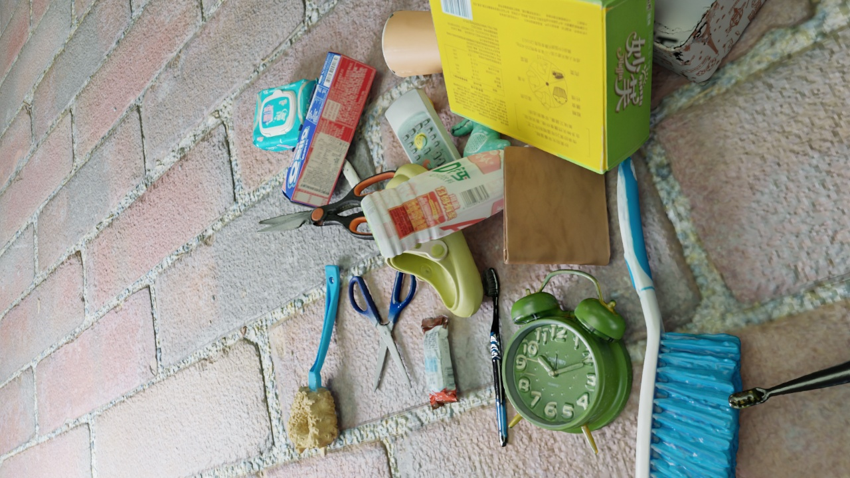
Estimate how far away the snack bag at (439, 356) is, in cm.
69.1
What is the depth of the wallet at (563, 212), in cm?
58.3
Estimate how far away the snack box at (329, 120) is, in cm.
83.0
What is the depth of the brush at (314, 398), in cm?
81.8
